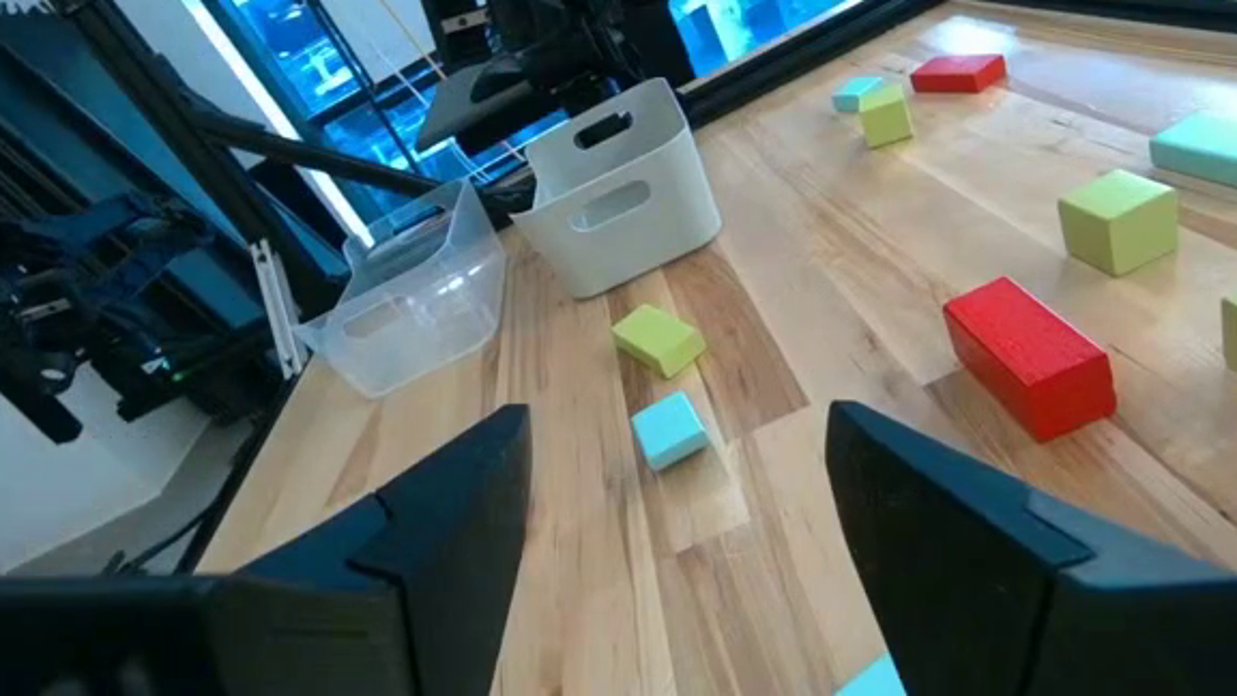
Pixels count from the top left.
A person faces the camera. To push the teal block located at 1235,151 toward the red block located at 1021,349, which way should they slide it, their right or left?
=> Right.
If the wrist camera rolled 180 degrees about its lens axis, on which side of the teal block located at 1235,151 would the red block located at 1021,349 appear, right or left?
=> Right.
